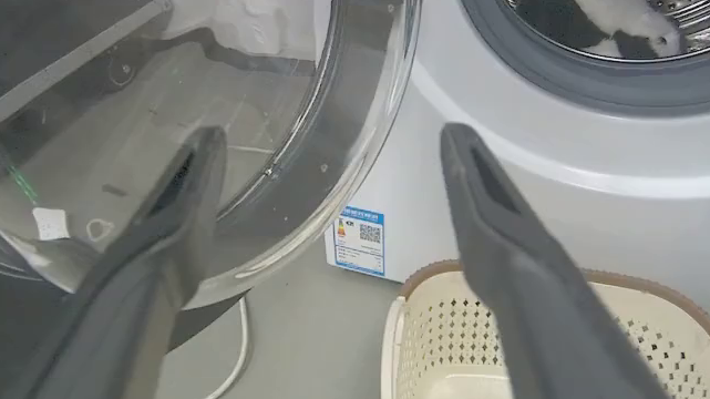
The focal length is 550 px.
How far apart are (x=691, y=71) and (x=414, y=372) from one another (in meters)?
0.406

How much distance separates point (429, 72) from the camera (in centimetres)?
52.5

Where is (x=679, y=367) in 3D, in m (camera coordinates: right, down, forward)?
(0.310, 0.159, 0.545)

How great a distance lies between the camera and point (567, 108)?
0.506 metres

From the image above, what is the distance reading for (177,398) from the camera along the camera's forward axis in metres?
0.648

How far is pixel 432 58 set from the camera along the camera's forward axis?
0.516 meters

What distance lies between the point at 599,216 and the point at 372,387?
31.3 cm

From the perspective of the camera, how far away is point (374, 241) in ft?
2.249

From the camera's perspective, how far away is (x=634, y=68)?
51.3cm

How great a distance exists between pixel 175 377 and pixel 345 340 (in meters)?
0.205

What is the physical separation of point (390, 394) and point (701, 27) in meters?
0.544

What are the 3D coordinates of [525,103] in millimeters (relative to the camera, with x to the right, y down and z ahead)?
(165, -92, 517)

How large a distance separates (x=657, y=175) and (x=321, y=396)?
1.392 ft

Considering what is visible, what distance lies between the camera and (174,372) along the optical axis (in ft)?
2.213

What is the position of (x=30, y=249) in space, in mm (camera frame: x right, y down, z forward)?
(-139, 22, 231)

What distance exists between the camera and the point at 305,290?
75.9 cm

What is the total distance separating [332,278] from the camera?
30.34 inches
